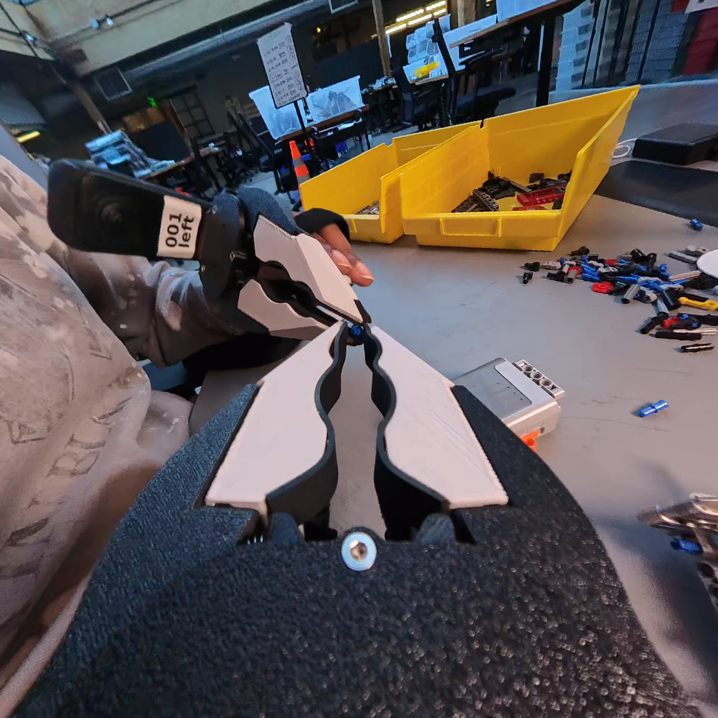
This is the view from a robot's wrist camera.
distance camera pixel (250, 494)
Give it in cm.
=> It's about 6.5 cm away.
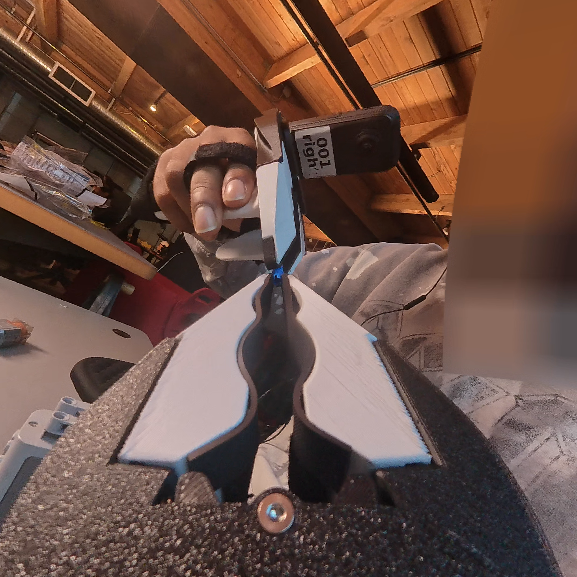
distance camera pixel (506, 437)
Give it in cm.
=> It's about 22.6 cm away.
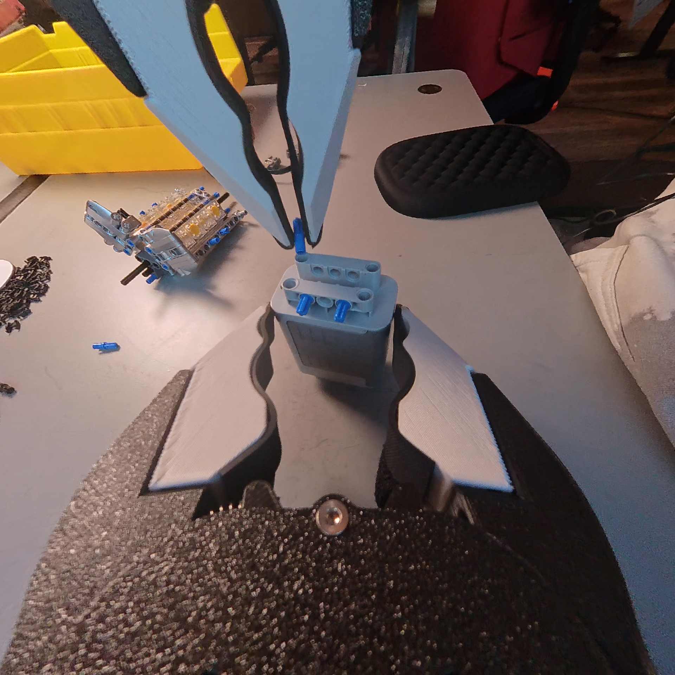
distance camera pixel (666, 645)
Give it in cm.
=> It's about 11.5 cm away.
